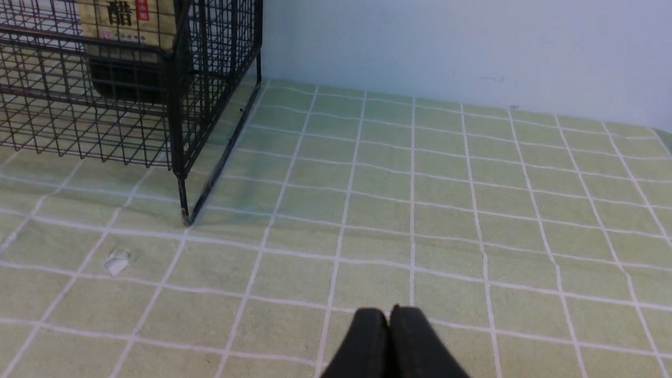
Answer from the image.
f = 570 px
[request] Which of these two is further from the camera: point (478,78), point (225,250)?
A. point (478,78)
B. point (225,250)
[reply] A.
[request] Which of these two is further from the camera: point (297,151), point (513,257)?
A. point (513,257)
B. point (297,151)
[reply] B.
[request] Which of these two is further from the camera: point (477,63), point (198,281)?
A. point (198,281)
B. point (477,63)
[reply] B.
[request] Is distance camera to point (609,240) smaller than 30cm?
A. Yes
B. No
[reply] B.
